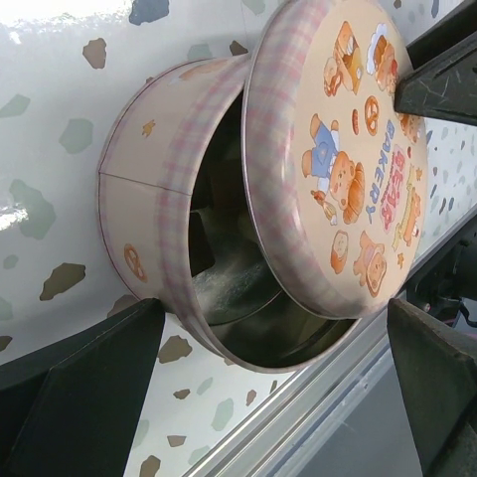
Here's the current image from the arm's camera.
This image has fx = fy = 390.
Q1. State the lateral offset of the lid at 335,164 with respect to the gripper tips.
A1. Right 2.3 centimetres.

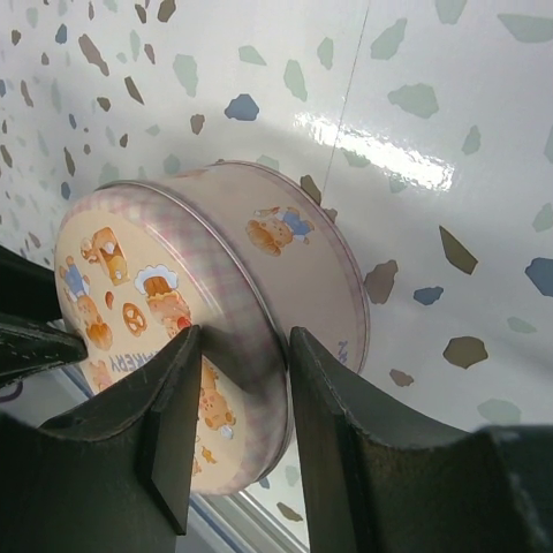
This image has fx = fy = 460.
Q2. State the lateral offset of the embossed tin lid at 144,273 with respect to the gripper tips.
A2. Left 3.5 centimetres.

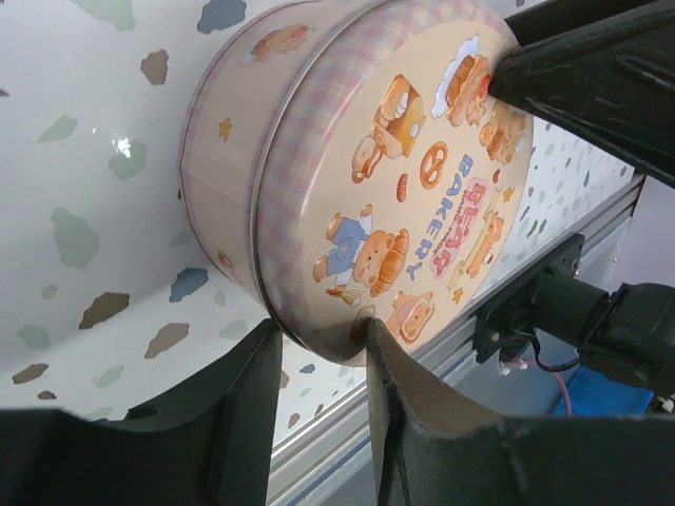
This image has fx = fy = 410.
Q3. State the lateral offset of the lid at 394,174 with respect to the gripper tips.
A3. Right 2.4 centimetres.

